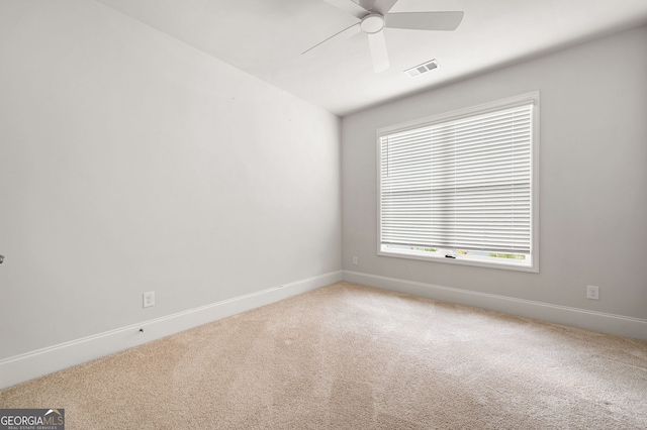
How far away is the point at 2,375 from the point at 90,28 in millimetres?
2301

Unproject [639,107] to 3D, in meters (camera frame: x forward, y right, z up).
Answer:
(2.30, 2.59, 0.88)

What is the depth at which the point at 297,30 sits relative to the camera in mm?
2322

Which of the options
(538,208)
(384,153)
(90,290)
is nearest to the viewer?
(90,290)

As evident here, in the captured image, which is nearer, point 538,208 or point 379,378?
point 379,378

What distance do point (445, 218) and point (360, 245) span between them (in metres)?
1.27

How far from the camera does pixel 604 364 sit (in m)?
1.91

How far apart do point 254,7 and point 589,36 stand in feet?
9.25

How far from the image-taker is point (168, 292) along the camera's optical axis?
2406 mm

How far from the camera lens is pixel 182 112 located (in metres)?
2.50

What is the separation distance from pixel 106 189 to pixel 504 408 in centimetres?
288

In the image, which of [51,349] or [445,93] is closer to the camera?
[51,349]

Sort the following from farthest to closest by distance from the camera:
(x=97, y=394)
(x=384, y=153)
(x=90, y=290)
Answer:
1. (x=384, y=153)
2. (x=90, y=290)
3. (x=97, y=394)

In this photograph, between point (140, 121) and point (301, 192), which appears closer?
point (140, 121)

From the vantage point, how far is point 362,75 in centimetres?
304

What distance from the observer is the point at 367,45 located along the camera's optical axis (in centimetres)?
251

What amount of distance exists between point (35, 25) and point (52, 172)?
0.93 m

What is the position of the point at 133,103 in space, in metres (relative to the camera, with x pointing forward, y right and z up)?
(2.21, -1.49, 0.88)

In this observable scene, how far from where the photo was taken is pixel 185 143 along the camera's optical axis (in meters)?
2.53

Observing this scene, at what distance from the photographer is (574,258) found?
2576 mm

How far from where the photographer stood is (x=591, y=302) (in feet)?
8.20

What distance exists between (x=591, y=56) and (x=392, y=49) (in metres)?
1.74

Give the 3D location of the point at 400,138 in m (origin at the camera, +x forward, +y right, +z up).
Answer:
(3.77, 1.04, 1.03)
